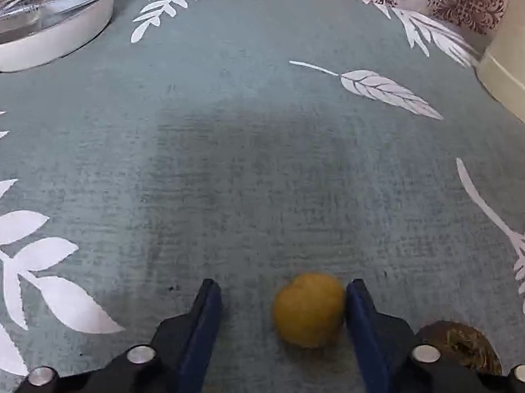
Q: Pushing the dark brown fruit at (460, 344) in a straight line until it touches the small yellow fruit at (308, 310): which way does the dark brown fruit at (460, 344) travel in the camera's view, right or left?
A: left
Q: A tool is carried from the dark brown fruit at (460, 344) straight over to the small yellow fruit at (308, 310). Does it head right or left in the picture?
A: left
